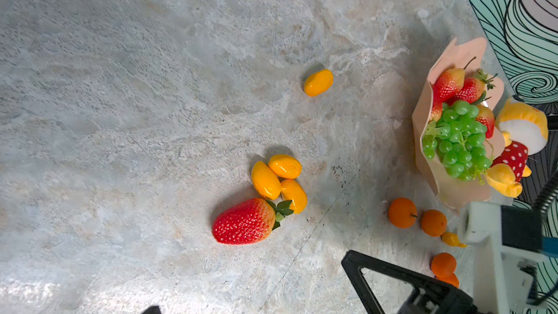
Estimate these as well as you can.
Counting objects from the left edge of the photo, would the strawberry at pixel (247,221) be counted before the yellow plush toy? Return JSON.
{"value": "yes"}
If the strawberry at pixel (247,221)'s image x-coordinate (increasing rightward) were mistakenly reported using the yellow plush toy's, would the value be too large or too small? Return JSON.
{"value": "too large"}
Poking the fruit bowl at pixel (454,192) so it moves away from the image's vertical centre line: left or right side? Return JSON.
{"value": "left"}
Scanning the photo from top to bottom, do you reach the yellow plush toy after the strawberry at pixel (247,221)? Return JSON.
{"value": "no"}
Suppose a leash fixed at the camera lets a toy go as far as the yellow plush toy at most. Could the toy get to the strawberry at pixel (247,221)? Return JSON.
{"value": "yes"}
